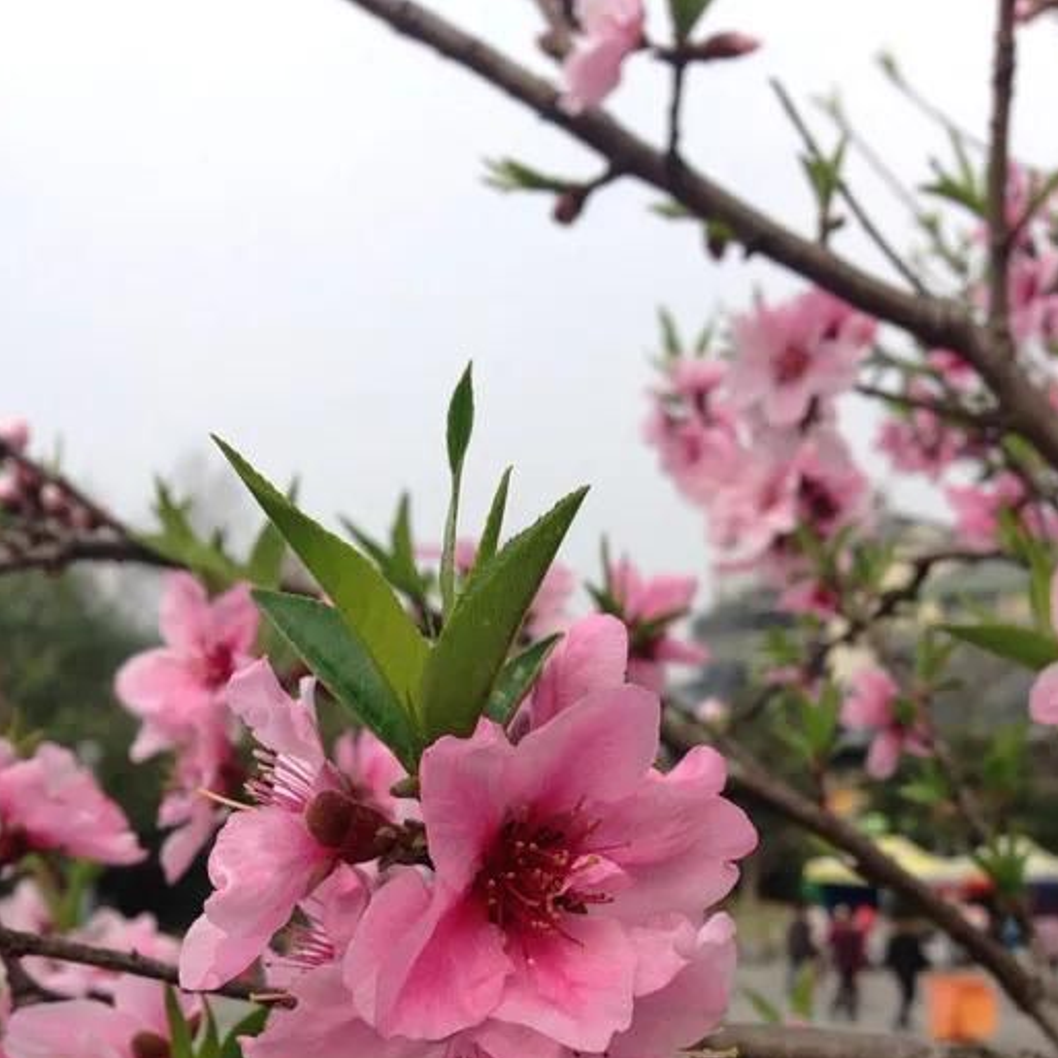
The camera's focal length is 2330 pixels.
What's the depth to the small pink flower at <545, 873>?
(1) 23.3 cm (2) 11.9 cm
1
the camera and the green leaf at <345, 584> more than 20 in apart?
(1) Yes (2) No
2
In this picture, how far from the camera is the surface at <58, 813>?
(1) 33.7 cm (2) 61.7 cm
1
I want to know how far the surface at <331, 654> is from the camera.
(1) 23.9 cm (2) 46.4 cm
1
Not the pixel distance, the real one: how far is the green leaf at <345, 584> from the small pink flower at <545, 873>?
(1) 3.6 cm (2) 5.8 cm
1
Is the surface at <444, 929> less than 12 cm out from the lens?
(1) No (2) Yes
1
